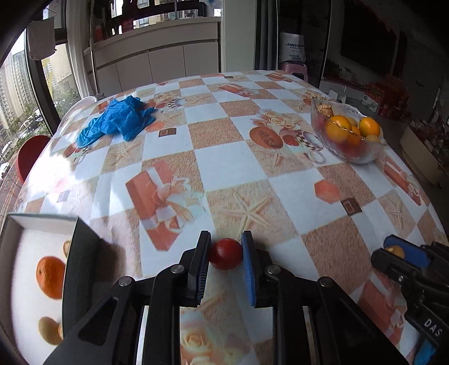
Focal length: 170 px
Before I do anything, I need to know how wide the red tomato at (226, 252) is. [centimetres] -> 2.3 cm.
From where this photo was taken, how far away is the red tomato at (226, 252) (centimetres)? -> 10.9 cm.
